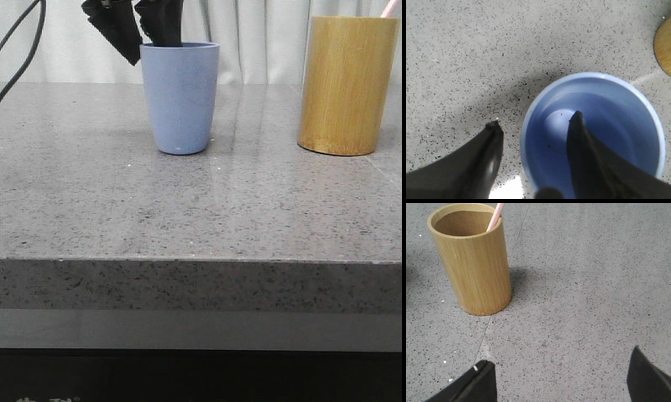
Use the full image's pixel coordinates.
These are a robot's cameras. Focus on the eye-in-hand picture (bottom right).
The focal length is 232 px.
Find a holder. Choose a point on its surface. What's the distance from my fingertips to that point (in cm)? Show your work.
Where the fingertips would meet: pixel (562, 375), depth ≈ 11.7 cm
Holder: pixel (473, 259), depth ≈ 27.1 cm
Ahead = object depth - fingertip depth = 27.1 - 11.7 = 15.4 cm
Right of the fingertips ≈ -9.9 cm
Down from the fingertips ≈ -9.1 cm
Distance = √(ahead² + right² + down²) = √(15.4² + (-9.9)² + (-9.1)²) = 20.4 cm
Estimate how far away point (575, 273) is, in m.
0.419
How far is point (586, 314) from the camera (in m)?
0.356
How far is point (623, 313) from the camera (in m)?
0.362
